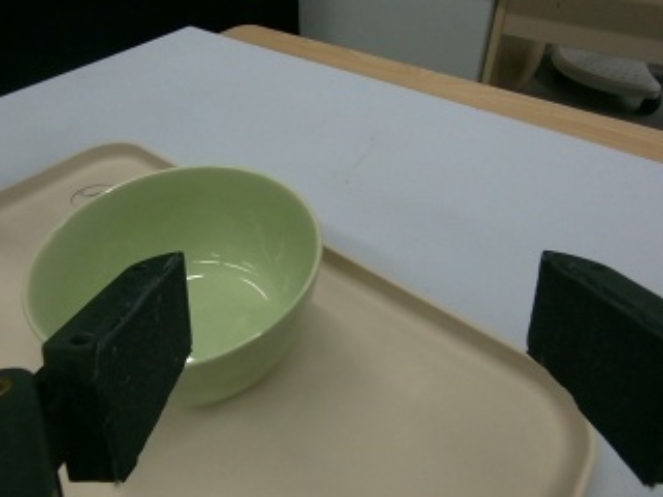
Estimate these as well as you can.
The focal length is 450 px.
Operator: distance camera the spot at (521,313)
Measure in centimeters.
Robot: 23.6 cm.
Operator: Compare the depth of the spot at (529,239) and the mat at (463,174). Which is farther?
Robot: The mat at (463,174).
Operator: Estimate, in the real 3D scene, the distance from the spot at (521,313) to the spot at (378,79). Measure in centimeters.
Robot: 29.4 cm.
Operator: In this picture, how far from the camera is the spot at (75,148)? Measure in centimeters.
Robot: 36.4 cm.
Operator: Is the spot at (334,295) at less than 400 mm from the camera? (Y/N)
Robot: Y.
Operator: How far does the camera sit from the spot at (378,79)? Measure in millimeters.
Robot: 444 mm.
